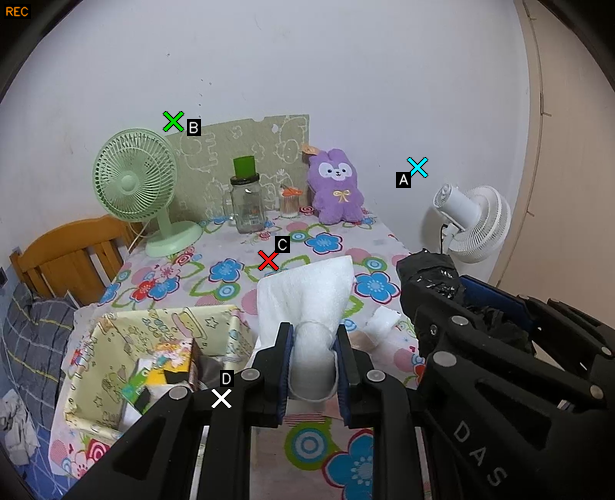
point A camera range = 71.2 cm
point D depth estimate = 6.4 cm
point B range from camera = 48.4 cm
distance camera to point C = 47.9 cm
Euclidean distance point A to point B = 79.0 cm
